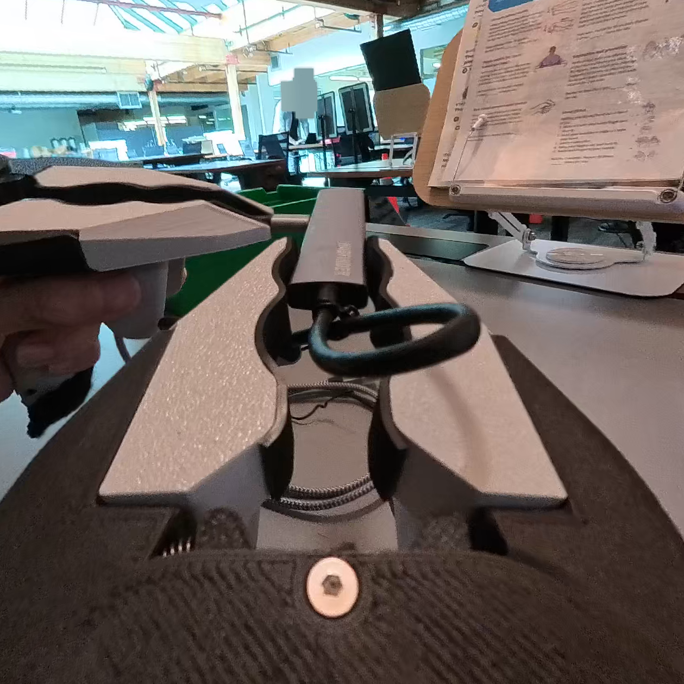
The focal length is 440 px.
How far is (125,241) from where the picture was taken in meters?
0.142

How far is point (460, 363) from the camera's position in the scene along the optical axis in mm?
88

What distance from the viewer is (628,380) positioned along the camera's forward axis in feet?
1.003

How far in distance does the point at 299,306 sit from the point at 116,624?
0.280 ft

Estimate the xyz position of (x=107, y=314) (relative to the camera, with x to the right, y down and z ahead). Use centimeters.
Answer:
(-9.1, -1.3, 16.8)

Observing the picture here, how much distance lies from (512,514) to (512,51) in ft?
1.796

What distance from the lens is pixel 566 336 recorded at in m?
0.367

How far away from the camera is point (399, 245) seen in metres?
0.682

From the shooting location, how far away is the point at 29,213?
144 mm

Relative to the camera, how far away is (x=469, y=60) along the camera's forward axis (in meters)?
0.483

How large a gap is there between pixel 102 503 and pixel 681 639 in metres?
0.073

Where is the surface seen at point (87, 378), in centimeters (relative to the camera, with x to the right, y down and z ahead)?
(-12.6, 1.6, 21.8)

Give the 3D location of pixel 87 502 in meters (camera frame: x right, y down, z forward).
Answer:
(-0.036, 0.022, 0.065)

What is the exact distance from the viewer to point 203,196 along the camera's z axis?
165 millimetres

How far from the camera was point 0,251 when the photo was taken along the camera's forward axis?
13.1 centimetres
